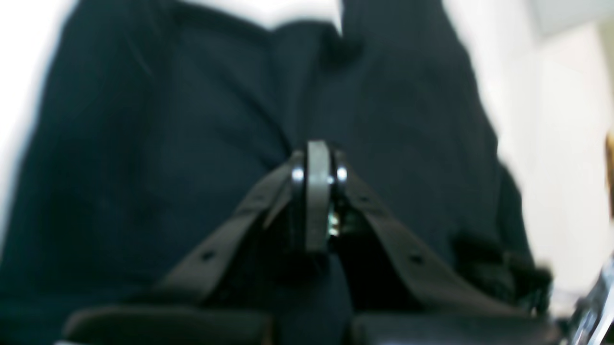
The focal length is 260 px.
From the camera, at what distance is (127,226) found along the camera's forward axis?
13.1 centimetres

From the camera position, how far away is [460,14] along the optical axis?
325mm

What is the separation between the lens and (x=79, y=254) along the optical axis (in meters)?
0.116

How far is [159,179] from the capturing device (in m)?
0.140

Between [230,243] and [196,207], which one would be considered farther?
[196,207]

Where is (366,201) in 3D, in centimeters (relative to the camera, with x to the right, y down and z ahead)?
(1.8, 0.9, 8.6)

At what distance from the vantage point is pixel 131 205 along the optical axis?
0.133 metres

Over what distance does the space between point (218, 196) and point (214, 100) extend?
59 mm

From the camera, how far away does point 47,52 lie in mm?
124

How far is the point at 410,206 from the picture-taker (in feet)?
0.674

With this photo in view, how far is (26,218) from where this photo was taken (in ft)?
0.368

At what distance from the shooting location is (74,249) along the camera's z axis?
0.116 metres

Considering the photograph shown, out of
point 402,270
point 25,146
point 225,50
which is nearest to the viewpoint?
point 402,270

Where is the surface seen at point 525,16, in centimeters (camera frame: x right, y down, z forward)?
(35.6, -26.7, 42.8)

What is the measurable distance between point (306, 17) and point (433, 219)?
0.191 meters

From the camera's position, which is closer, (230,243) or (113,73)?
(230,243)

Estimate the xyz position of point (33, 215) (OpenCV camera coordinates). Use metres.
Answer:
(-0.124, 0.018, 0.113)

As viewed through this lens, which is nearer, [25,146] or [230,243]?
[230,243]

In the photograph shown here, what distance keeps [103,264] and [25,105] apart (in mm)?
82

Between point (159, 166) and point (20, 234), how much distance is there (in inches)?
2.41

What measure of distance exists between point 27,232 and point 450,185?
0.274m

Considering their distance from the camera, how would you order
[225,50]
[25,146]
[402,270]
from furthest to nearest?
1. [225,50]
2. [25,146]
3. [402,270]

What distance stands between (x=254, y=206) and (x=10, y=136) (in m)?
0.123
